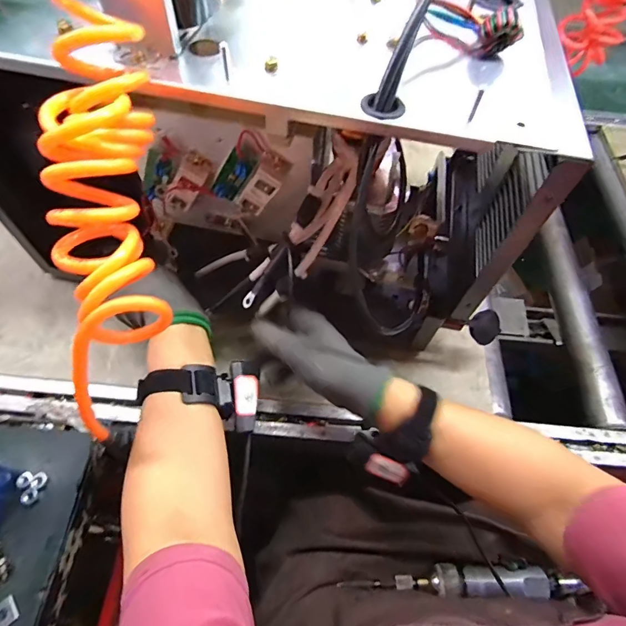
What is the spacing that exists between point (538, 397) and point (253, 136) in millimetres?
1331

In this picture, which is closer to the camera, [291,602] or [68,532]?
[68,532]

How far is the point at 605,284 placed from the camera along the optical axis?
3.459 ft

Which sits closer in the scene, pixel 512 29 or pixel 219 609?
pixel 219 609

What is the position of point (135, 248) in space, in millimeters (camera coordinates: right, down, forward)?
(-110, -40, 249)

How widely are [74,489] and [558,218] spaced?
743 millimetres

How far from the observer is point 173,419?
0.33m

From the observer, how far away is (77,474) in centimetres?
38.2

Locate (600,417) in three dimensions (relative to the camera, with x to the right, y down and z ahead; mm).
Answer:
(357, 129, 499)

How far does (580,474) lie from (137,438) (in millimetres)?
354

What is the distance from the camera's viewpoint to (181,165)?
0.40 meters

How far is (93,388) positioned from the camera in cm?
46.1

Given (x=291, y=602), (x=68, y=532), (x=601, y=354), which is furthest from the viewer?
(x=601, y=354)

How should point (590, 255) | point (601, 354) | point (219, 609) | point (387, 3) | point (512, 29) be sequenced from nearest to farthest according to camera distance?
point (219, 609), point (512, 29), point (387, 3), point (601, 354), point (590, 255)

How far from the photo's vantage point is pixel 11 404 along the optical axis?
0.44 metres

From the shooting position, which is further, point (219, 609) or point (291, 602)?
point (291, 602)

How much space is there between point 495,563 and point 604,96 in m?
0.94

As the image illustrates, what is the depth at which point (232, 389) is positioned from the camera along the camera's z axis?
1.252 feet

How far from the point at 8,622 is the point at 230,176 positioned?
0.44m

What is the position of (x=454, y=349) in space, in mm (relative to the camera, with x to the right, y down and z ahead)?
(176, 46, 499)

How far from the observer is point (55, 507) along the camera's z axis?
1.233 ft

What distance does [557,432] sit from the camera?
18.29 inches

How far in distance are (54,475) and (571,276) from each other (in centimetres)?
69.5
